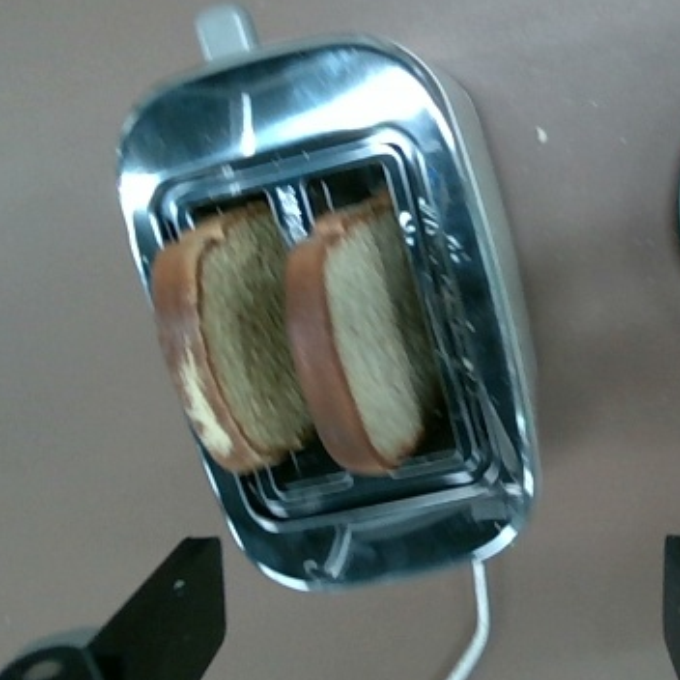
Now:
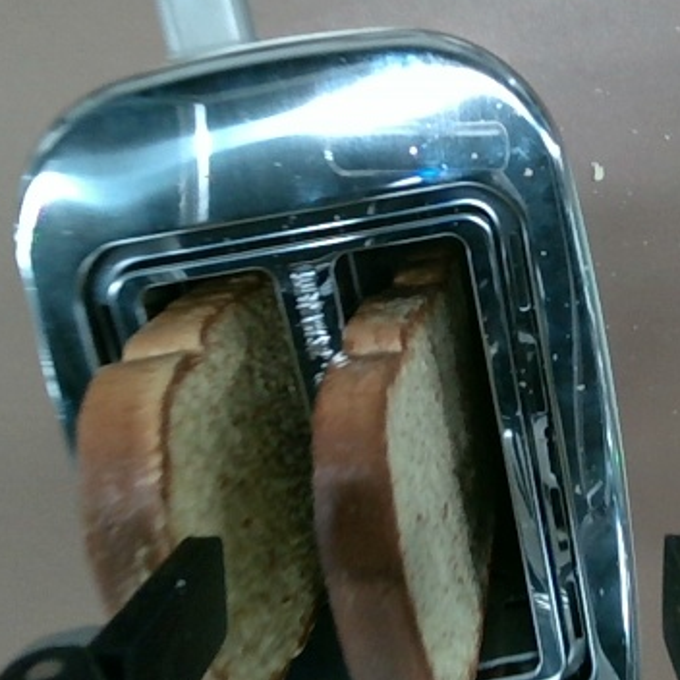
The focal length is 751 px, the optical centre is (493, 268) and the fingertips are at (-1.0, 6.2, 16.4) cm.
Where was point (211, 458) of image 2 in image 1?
[231, 302]
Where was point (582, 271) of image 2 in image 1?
[463, 180]
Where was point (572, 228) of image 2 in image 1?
[453, 153]
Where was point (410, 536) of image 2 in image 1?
[345, 337]
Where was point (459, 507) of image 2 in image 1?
[399, 348]
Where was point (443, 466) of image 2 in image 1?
[382, 314]
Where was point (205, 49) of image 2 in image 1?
[226, 57]
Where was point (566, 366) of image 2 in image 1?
[456, 243]
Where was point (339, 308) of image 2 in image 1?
[309, 214]
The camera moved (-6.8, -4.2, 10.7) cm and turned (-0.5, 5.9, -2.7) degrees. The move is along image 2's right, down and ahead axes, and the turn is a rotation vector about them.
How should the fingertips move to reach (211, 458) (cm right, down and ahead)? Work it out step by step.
Same point in image 1: (231, 302)
Lens distortion: small
Without the rotation = (231, 302) rotated by (0.5, -5.9, 2.7) degrees = (140, 282)
Disparity in y = 282 - 458 = -176 px
Pixels from centre = 282 - 268 = 14 px
Depth = (focal length * move down - pixels from centre * move ahead) / disparity = (751 * (-4.2) - 14 * 10.7) / (-176) = (-3154.2 - 149.8) / (-176) = -3304 / (-176) = 18.8 cm
Right of the camera = (x - centre x) * depth / focal length = (211 - 493) * 18.8 / 751 = -7.1 cm
Down from the camera = (y - centre y) * depth / focal length = (458 - 268) * 18.8 / 751 = 4.8 cm
From the fingertips = (right, down, depth) - fingertips = (-7.1, 4.8, 18.8) - (-1.0, 6.2, 16.4) = (-6.1, -1.4, 2.4) cm
If I closed now, would that point be between the fingertips? no
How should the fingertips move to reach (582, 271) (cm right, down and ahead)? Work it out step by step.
Same point in image 1: (463, 180)
Lens distortion: small
Without the rotation = (463, 180) rotated by (0.5, -5.9, 2.7) degrees = (389, 169)
Disparity in x = 389 - 582 = -193 px
Pixels from centre = 389 - 493 = -104 px
Depth = (focal length * move right - pixels from centre * move ahead) / disparity = (751 * (-6.8) - (-104) * 10.7) / (-193) = (-5106.8 - (-1112.8)) / (-193) = -3994 / (-193) = 20.7 cm
Right of the camera = (x - centre x) * depth / focal length = (582 - 493) * 20.7 / 751 = 2.5 cm
Down from the camera = (y - centre y) * depth / focal length = (271 - 268) * 20.7 / 751 = 0.1 cm
From the fingertips = (right, down, depth) - fingertips = (2.5, 0.1, 20.7) - (-1.0, 6.2, 16.4) = (3.5, -6.1, 4.3) cm
If I closed now, would that point be between the fingertips? no
